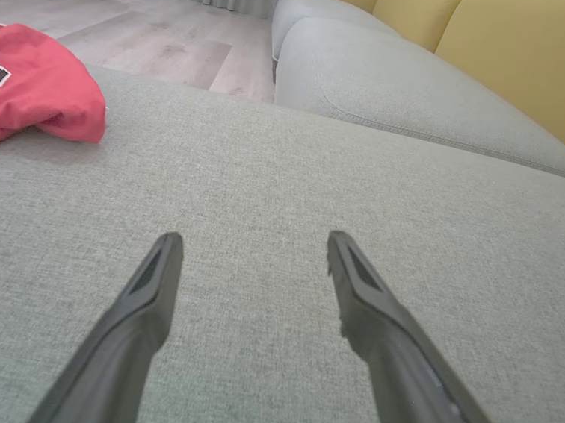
From the camera's point of view, is the spot at pixel (8, 42) more than 22 inches away? Reply YES or NO. Answer: NO
How far is the spot at pixel (71, 104) from where the picture was taken? Answer: roughly 8.7 inches
For this image, is the camera closer to the spot at pixel (255, 412) or not, when compared with the spot at pixel (368, 30)? Reply YES or NO. Answer: YES
